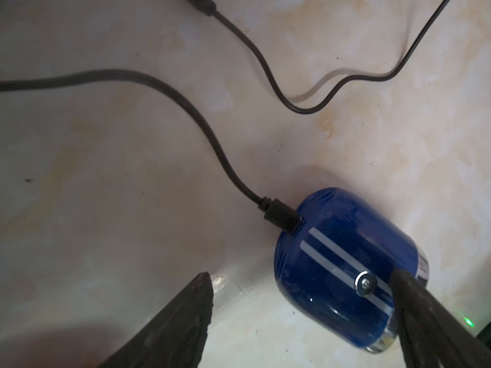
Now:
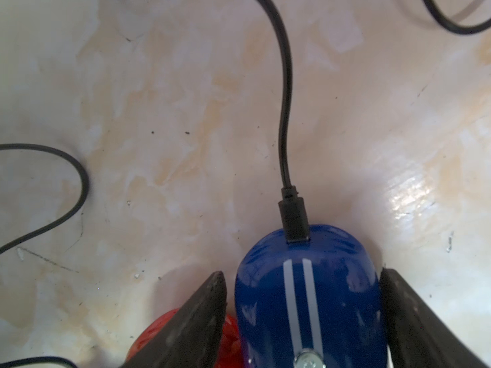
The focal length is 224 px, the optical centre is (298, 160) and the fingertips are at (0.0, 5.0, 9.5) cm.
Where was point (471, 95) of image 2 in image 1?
[315, 151]
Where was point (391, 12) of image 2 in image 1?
[255, 87]
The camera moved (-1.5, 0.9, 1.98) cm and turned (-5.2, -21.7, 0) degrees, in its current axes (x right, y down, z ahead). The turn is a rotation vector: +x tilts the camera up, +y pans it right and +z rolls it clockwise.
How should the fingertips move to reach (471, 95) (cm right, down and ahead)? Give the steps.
Match in image 1: (315, 151)
Lens distortion: small
With the camera's turn undone = (315, 151) rotated by (5.2, 21.7, 0) degrees = (408, 128)
Shift in x = 408 - 471 = -63 px
Pixels from centre = 408 - 298 = 110 px
Depth = (focal length * move right - pixels from centre * move ahead) / shift = (224 * (-1.5) - 110 * 1.98) / (-63) = (-336 - 217.8) / (-63) = -553.8 / (-63) = 8.8 cm
Right of the camera ≈ 6.8 cm
Down from the camera ≈ -2.4 cm
Offset = (right, down, depth) - fingertips = (6.8, -2.4, 8.8) - (0.0, 5.0, 9.5) = (6.8, -7.4, -0.7) cm
Between the fingers? no
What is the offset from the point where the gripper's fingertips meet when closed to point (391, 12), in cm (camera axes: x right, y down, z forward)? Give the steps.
Match in image 1: (255, 87)
Lens distortion: small, but non-square pixels can throw off triangulation
Depth ≈ 8.5 cm
Right of the camera ≈ 3.5 cm
Down from the camera ≈ -5.2 cm
Offset = (right, down, depth) - fingertips = (3.5, -5.2, 8.5) - (0.0, 5.0, 9.5) = (3.5, -10.2, -1.0) cm
Between the fingers? no
